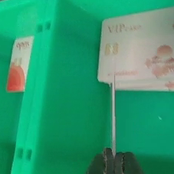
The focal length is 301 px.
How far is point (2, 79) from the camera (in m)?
0.312
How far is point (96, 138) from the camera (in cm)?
23.7
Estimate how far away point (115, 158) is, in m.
0.085
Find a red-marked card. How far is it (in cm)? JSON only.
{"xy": [18, 75], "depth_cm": 30.8}
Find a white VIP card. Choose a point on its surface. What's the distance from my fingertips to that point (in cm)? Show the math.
Where the fingertips would meet: at (113, 169), depth: about 9.6 cm
White VIP card: at (150, 58), depth: about 22.4 cm
Forward = object depth - fingertip depth = 22.4 - 9.6 = 12.8 cm
Right of the fingertips: about 3.1 cm
Down from the fingertips: about -3.8 cm
Distance = sqrt(forward^2 + right^2 + down^2) = sqrt(12.8^2 + 3.1^2 + (-3.8)^2) = 13.7 cm
